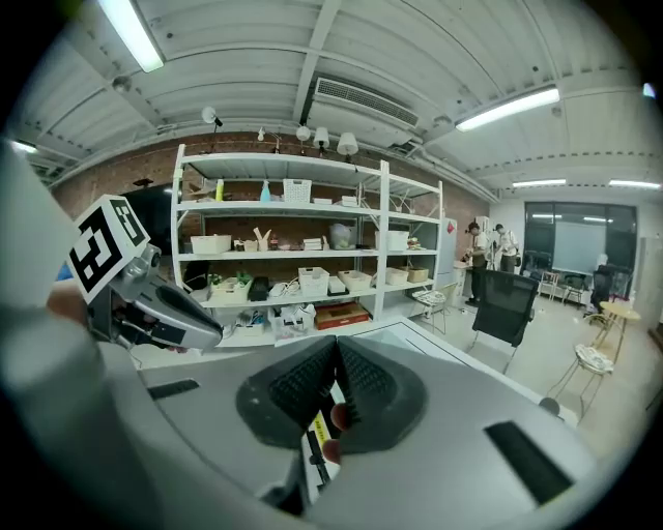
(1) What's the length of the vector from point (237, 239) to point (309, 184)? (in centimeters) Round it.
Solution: About 114 centimeters apart.
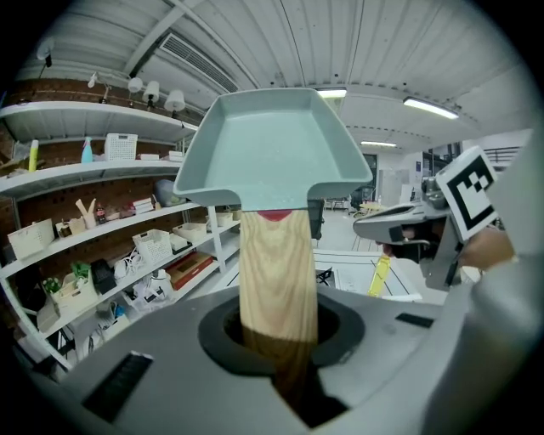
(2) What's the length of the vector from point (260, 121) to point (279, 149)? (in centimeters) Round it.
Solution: About 6 centimeters apart.
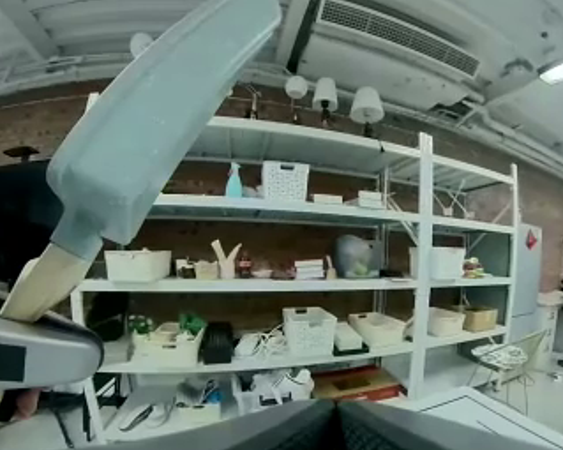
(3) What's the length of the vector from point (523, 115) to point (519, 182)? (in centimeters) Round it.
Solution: About 84 centimeters apart.
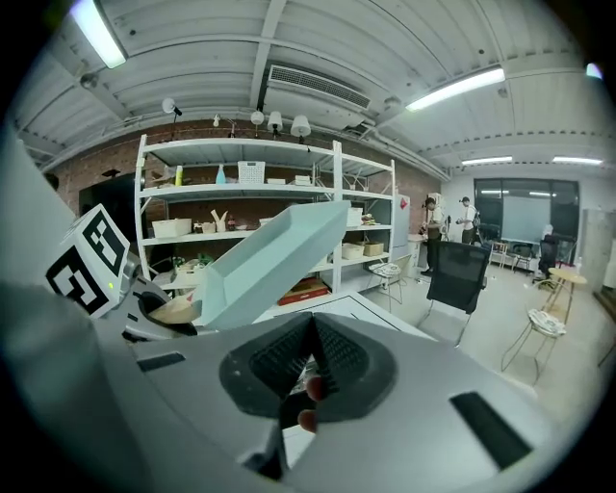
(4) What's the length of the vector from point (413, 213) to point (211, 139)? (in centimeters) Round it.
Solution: About 415 centimeters apart.
